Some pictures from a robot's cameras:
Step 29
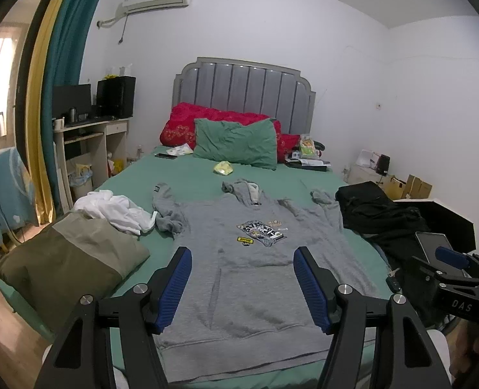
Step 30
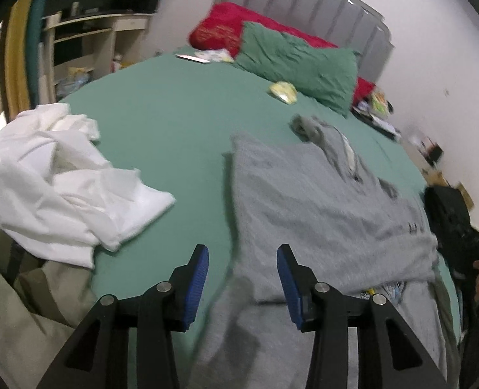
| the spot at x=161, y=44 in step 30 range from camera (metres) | 1.19 |
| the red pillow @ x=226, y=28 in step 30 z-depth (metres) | 0.80 |
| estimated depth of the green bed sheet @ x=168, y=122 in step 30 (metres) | 0.33 |
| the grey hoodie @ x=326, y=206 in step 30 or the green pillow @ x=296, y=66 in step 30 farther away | green pillow |
